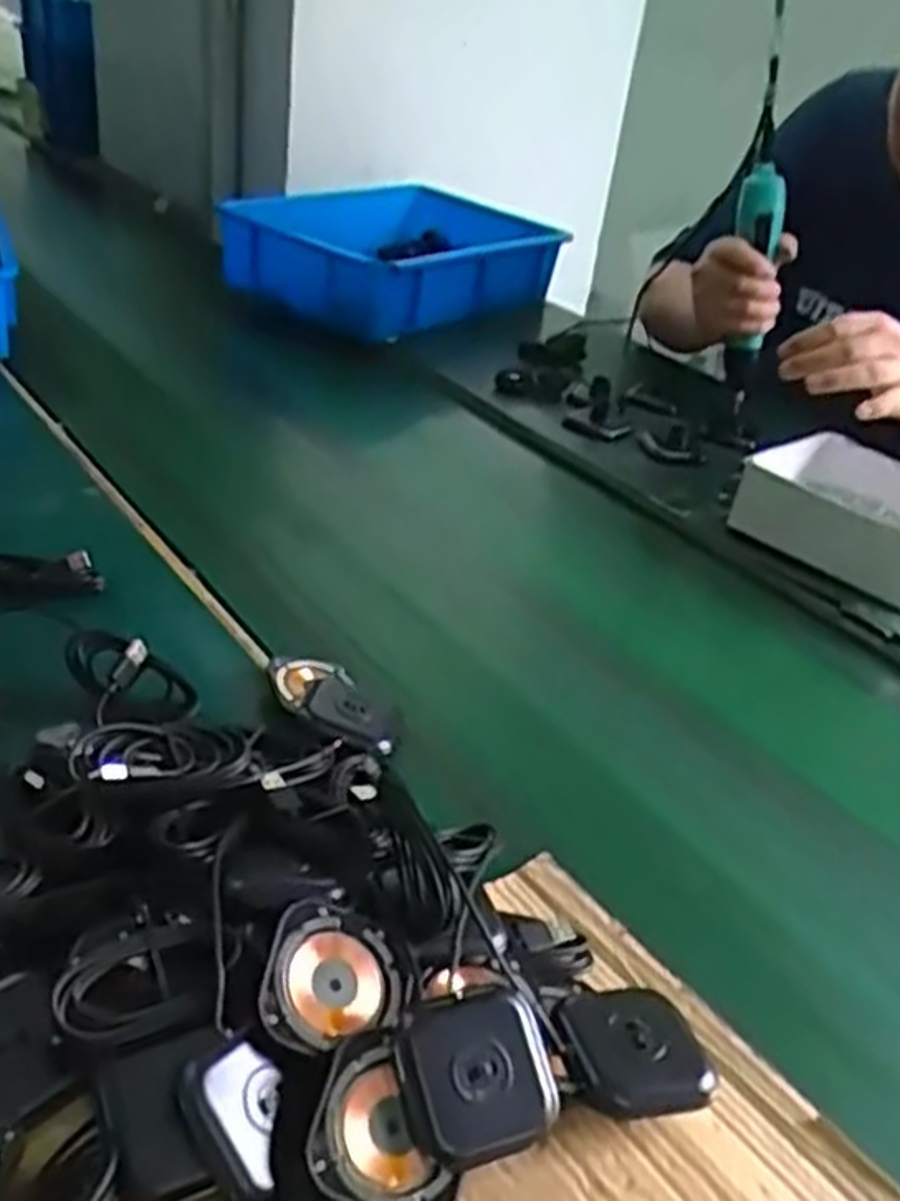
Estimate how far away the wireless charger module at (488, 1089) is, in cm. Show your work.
Edge pixels: (451, 997), (498, 1159)
Real span ≈ 6.4 cm
Span in pixels = √((498 − 451)² + (1159 − 997)²) = 169 px
Focal length ≈ 1040 px
Distance = focal length × real span ÷ span in pixels = 1040 × 6.4 ÷ 169 = 39.4 cm
